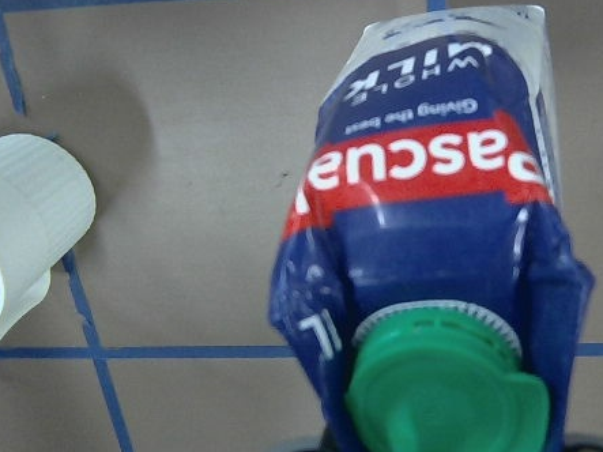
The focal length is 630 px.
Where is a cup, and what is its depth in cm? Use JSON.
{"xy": [18, 194], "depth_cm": 33.0}
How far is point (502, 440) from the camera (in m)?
0.111
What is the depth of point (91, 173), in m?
0.388
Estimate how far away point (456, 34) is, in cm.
16.9
